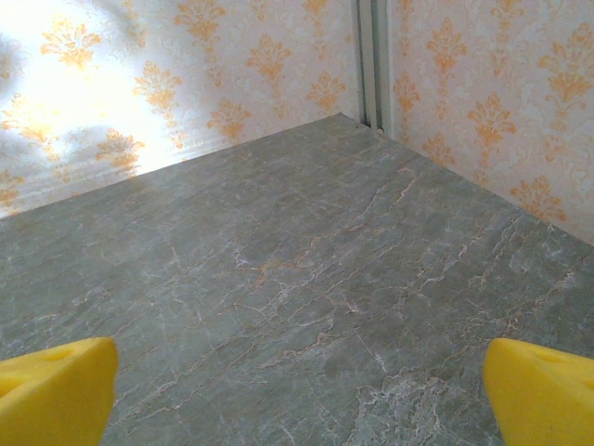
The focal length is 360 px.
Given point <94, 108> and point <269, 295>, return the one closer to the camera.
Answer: point <269, 295>
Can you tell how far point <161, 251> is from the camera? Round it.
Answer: 32 cm
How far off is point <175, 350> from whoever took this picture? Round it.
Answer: 23 cm
